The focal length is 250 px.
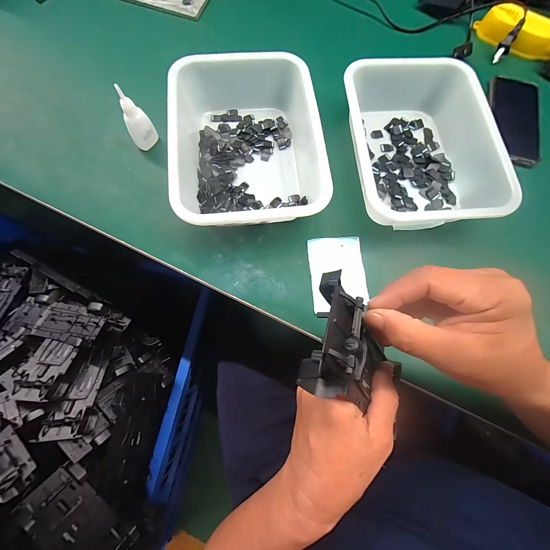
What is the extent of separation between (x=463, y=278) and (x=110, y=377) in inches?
22.17

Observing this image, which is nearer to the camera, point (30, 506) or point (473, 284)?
point (473, 284)

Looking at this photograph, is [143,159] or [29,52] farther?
[29,52]

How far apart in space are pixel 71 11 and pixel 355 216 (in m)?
0.608

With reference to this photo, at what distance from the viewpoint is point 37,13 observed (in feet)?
1.408

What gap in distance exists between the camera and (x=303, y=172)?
1.165ft

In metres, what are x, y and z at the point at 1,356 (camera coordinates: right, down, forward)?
(-0.512, 0.152, 0.465)

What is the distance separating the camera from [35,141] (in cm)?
35.9

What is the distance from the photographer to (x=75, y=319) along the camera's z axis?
478 mm

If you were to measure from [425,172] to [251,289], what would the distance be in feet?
1.000

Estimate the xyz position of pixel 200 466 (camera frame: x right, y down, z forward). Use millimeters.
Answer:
(-288, 744, 964)

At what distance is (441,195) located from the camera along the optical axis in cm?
35.5

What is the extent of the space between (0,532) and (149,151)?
57.5 centimetres

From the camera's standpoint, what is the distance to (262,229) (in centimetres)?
33.3

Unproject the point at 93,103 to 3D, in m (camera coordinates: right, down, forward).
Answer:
(-0.283, -0.268, 0.387)

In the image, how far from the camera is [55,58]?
41.2 centimetres

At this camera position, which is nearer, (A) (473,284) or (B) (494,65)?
(A) (473,284)

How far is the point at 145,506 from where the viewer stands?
1.468 ft

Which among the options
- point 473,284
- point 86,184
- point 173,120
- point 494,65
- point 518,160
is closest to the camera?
point 473,284

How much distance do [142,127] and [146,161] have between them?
0.141ft

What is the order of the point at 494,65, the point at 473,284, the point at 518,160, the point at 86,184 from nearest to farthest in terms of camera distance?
the point at 473,284 < the point at 86,184 < the point at 518,160 < the point at 494,65

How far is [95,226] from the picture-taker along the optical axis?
12.85 inches

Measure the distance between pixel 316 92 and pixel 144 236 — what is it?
0.364m
